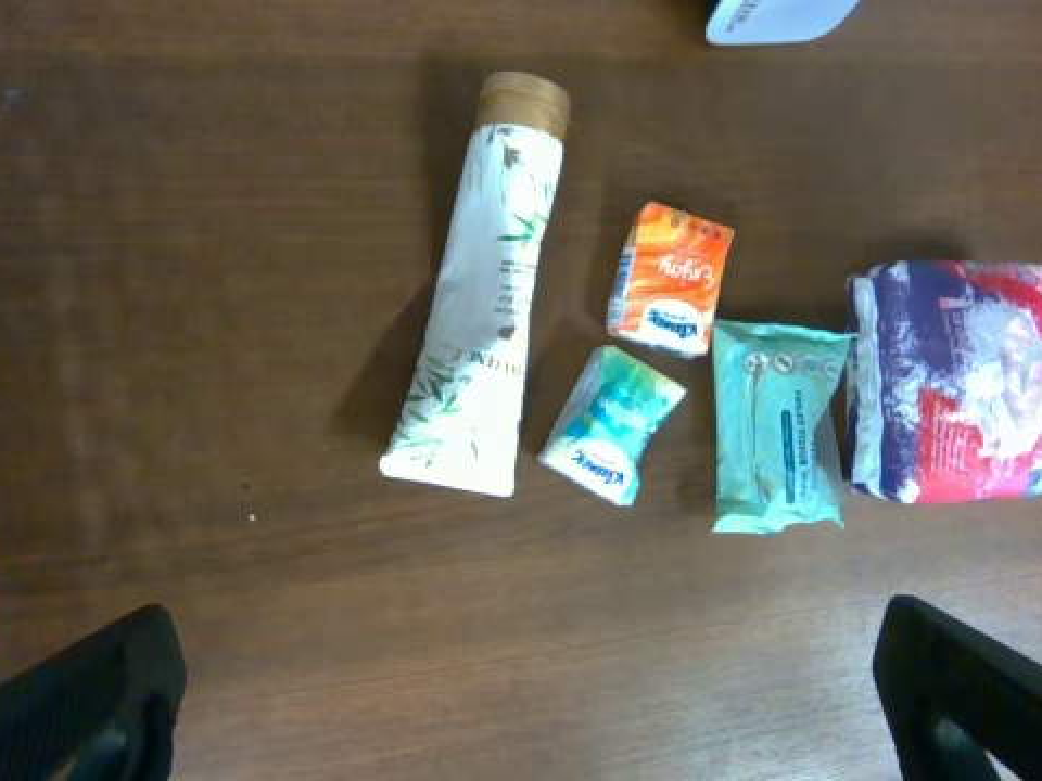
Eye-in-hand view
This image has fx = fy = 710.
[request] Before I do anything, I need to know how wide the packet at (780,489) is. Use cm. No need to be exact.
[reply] 6
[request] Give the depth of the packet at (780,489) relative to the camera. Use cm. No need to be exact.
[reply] 38
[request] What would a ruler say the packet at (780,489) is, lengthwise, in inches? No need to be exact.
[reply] 5
